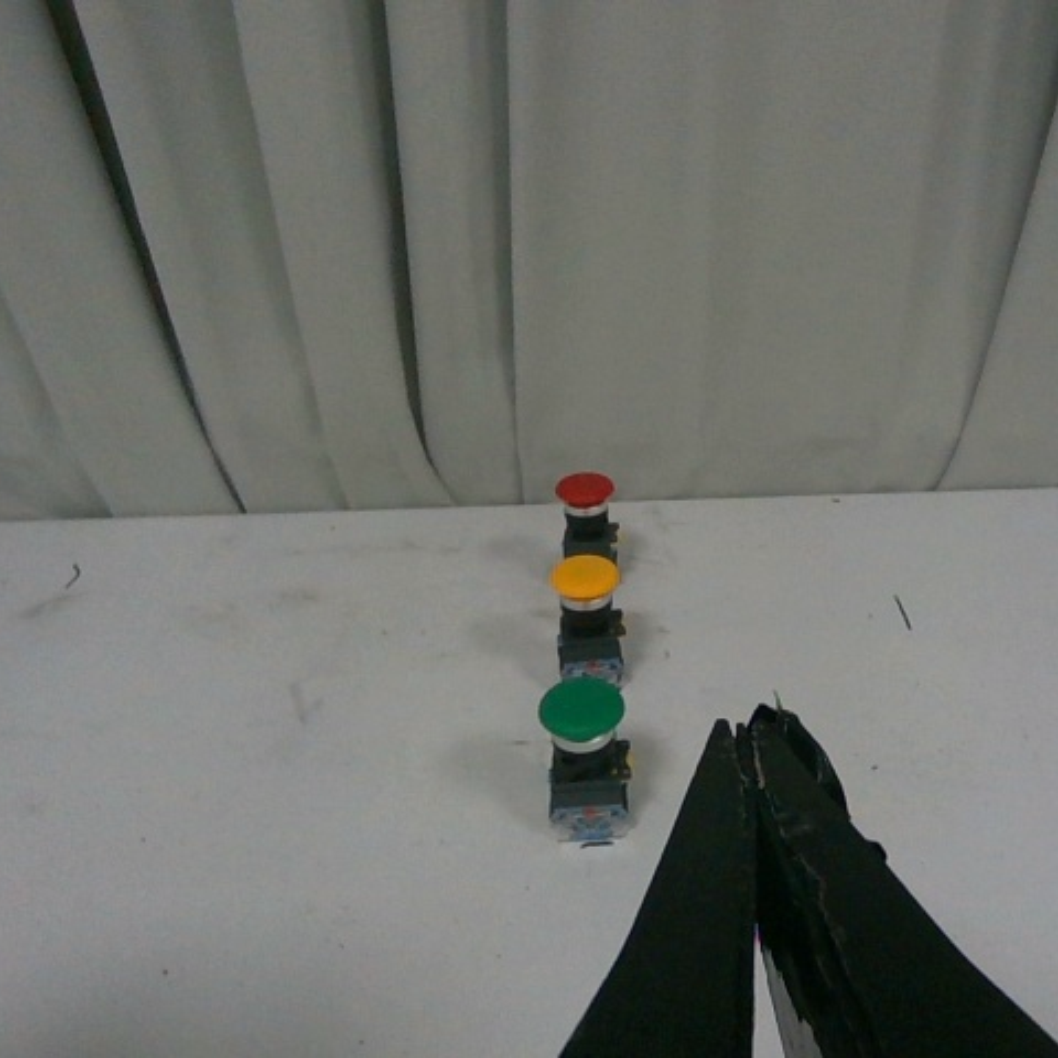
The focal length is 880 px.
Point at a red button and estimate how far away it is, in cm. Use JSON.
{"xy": [578, 490], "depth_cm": 56.6}
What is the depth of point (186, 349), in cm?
60.5
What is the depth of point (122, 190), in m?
0.562
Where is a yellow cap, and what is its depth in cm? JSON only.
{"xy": [583, 578], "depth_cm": 47.6}
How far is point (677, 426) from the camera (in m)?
0.658
